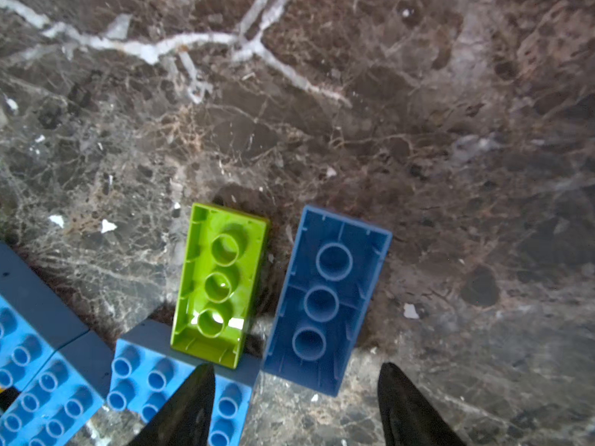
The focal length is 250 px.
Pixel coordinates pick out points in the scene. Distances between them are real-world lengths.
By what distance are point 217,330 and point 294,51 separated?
11.7 centimetres

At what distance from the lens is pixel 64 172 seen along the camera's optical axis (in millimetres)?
124

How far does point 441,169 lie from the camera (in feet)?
0.347

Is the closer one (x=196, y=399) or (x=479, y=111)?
(x=196, y=399)

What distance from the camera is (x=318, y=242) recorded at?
0.324ft

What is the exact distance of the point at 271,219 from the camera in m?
0.116

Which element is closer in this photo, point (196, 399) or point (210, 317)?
point (196, 399)

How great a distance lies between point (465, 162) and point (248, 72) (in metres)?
0.096

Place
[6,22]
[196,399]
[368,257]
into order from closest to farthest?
[196,399], [368,257], [6,22]

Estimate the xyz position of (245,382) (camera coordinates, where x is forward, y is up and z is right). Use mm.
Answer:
(109, -65, -23)

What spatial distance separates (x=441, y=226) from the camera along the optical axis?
0.108 meters

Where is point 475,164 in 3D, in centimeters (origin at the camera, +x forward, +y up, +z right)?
(10.4, 2.2, 7.2)

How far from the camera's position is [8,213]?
0.130 m

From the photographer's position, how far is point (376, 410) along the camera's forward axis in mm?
121

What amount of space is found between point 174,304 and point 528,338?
0.537 feet

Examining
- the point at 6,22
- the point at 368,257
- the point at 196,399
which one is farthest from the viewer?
the point at 6,22

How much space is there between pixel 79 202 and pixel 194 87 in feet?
0.261

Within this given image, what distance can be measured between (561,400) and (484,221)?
0.084m

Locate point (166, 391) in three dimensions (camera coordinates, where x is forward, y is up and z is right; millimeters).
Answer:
(111, -71, -59)

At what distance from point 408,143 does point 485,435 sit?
131mm

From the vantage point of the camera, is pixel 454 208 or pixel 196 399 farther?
pixel 454 208

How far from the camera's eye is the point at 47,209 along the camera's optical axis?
0.419 feet

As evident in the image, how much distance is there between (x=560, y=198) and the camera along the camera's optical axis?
0.336 feet
